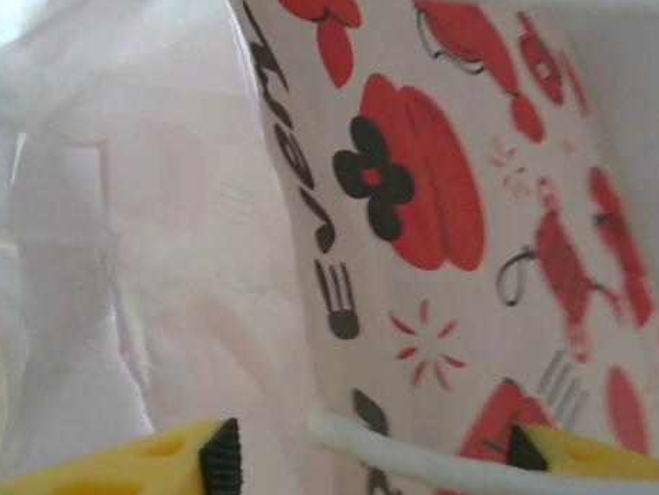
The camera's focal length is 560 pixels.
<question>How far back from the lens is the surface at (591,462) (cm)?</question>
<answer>About 7.4 centimeters.</answer>
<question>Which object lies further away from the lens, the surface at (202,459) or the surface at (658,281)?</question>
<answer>The surface at (658,281).</answer>
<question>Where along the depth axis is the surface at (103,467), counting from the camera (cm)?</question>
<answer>About 7.6 centimeters.</answer>
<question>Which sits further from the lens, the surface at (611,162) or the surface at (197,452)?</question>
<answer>The surface at (611,162).</answer>
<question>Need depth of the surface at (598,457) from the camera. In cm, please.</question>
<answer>About 7.5 centimeters.</answer>
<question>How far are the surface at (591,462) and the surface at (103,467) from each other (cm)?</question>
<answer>About 6.5 centimeters.</answer>
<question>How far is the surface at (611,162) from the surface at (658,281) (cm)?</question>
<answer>About 6.4 centimeters.</answer>
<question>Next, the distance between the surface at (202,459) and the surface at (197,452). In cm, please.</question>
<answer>About 0.1 centimeters.</answer>
